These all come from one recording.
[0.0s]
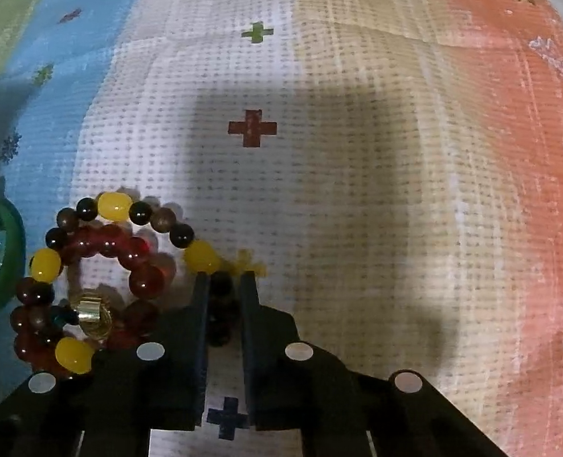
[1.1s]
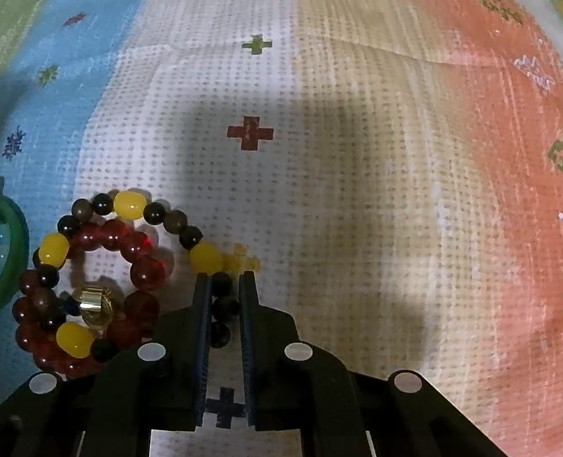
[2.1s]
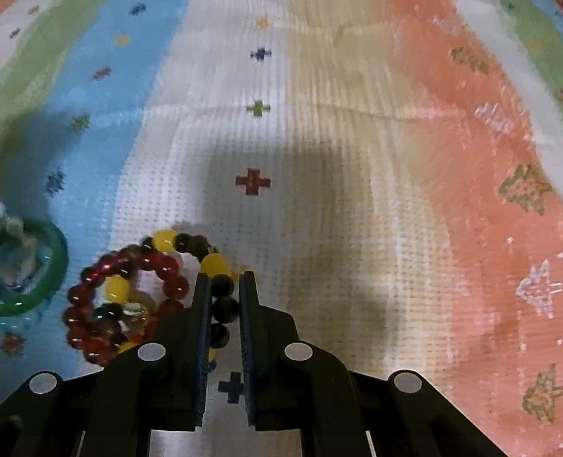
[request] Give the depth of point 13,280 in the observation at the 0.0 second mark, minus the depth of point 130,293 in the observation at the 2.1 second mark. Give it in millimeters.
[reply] -47
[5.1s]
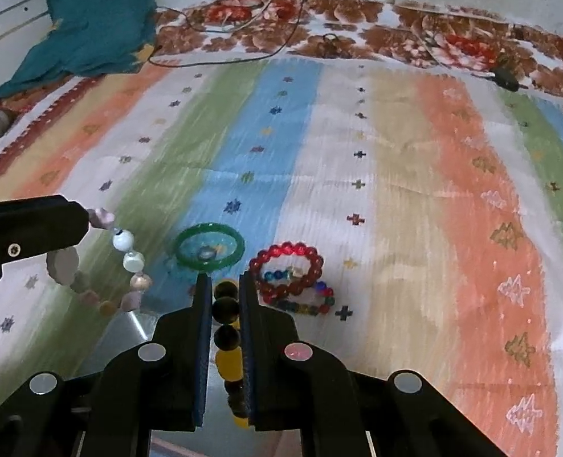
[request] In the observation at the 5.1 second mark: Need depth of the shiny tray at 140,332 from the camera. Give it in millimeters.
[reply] 266
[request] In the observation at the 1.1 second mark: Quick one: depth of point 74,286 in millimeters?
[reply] 132
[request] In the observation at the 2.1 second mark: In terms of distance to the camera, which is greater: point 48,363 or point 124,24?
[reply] point 124,24
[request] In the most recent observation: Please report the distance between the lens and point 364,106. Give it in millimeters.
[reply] 562
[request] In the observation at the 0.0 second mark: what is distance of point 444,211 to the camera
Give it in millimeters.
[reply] 128
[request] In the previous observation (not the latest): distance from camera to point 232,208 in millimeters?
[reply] 199
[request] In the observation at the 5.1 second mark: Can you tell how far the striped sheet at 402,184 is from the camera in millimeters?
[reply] 423
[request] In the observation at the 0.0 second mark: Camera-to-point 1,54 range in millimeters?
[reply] 186
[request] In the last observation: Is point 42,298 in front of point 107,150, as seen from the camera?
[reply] yes
